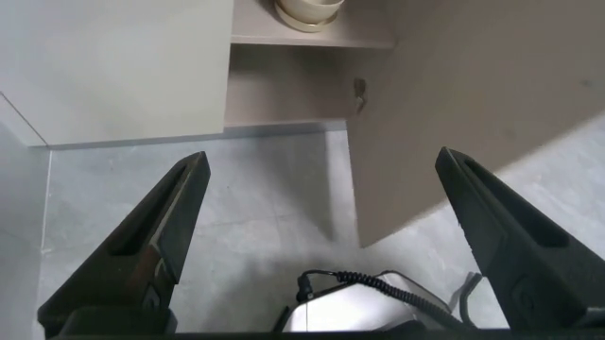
Which one is closer up, point (87, 101) or point (317, 193)?
Point (87, 101).

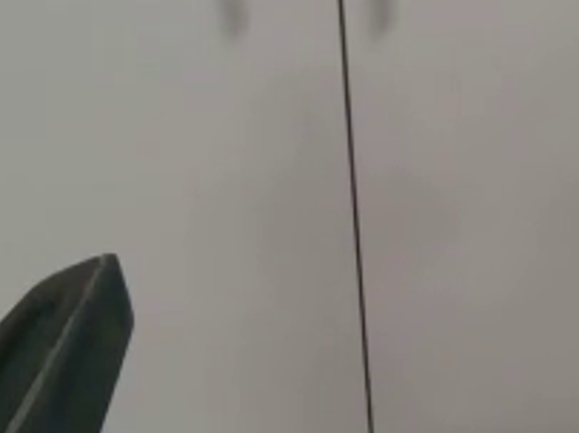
Which one is closer up, point (546, 15) or point (412, 240)?
Point (546, 15).

